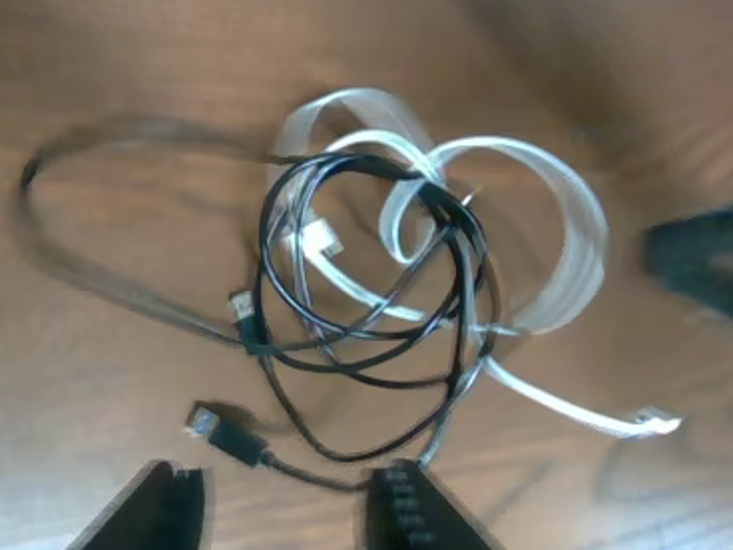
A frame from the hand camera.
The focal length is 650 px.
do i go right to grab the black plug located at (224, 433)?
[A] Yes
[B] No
[B]
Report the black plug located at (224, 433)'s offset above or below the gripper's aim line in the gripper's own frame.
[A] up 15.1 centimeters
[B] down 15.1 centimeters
[B]
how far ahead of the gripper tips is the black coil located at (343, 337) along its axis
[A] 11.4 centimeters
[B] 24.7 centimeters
[B]
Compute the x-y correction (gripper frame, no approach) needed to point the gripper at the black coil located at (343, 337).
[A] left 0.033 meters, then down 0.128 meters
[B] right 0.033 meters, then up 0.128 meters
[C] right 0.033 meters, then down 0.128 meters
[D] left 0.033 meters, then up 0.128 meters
[C]
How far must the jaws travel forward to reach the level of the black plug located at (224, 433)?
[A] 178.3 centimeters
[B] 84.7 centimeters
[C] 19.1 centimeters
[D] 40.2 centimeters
[C]
